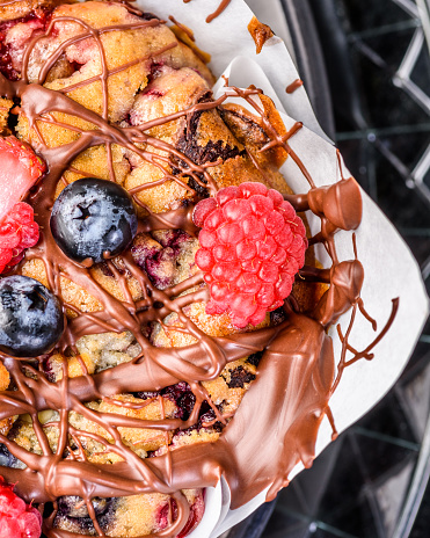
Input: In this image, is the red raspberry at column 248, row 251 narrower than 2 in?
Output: yep
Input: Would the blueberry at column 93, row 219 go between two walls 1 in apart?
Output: yep
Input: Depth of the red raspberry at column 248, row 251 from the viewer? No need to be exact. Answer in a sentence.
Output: The distance from the camera to the red raspberry at column 248, row 251 comes out to 6 in.
